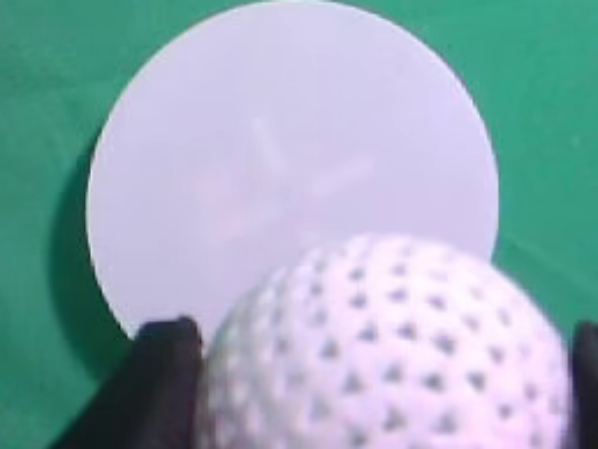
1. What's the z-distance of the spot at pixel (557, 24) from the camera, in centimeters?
approx. 32.2 cm
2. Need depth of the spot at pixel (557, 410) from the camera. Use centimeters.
approx. 10.7 cm
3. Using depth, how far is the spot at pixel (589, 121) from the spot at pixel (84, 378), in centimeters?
approx. 16.7 cm
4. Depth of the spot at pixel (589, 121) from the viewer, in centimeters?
approx. 31.7 cm
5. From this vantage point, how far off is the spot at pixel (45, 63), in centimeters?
approx. 36.8 cm
